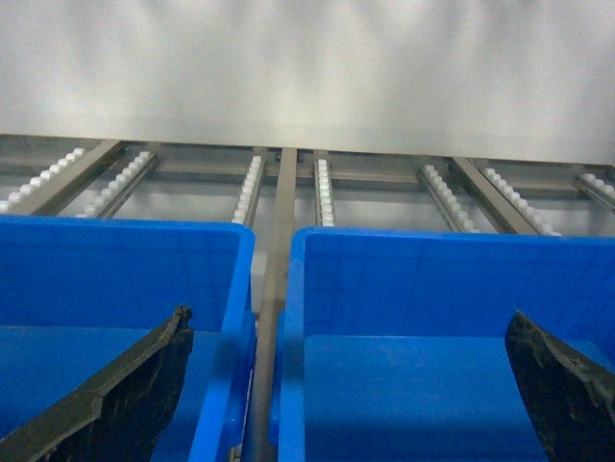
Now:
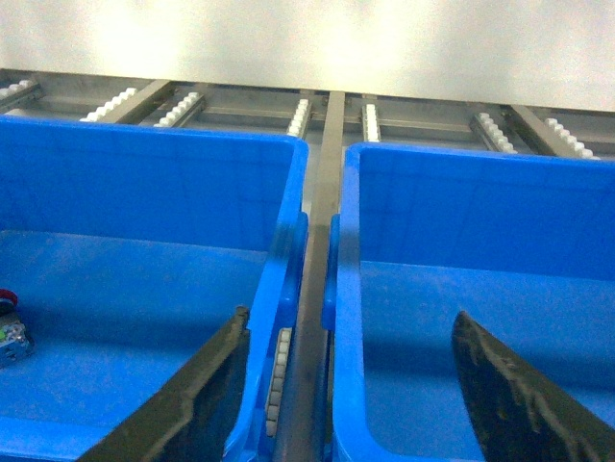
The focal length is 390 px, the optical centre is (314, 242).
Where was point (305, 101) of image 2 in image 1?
[258, 158]
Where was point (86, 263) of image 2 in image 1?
[23, 358]
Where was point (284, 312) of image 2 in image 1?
[230, 434]
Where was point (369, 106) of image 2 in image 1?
[321, 161]
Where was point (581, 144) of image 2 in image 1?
[517, 194]
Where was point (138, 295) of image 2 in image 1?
hidden
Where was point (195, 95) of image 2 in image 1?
[147, 155]
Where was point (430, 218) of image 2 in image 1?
[379, 293]
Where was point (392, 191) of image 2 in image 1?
[340, 270]
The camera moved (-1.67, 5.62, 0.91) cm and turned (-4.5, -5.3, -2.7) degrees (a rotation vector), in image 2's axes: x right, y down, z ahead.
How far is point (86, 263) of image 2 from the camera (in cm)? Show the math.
In image 1: (23, 358)
Lens distortion: small
Corrected for the turn = (23, 358) rotated by (4.5, 5.3, 2.7) degrees = (76, 308)
Shift in y = 308 - 263 = 45 px
Pixels from centre = 308 - 242 = 66 px
Depth = (focal length * move down - pixels from centre * move ahead) / shift = (390 * 5.62 - 66 * 0.91) / 45 = (2191.8 - 60.06) / 45 = 2131.74 / 45 = 47.4 cm
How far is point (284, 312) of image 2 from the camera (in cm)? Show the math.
In image 1: (230, 434)
Lens distortion: small
Corrected for the turn = (230, 434) rotated by (4.5, 5.3, 2.7) degrees = (262, 392)
Shift in y = 392 - 312 = 80 px
Pixels from centre = 392 - 242 = 150 px
Depth = (focal length * move down - pixels from centre * move ahead) / shift = (390 * 5.62 - 150 * 0.91) / 80 = (2191.8 - 136.5) / 80 = 2055.3 / 80 = 25.7 cm
